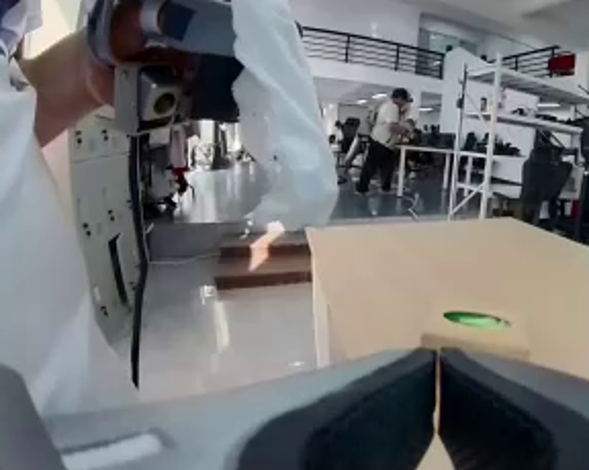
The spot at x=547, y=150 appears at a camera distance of 1.81 meters.
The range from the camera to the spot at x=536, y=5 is 1.87 meters.
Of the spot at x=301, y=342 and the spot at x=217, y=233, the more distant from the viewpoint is the spot at x=217, y=233.
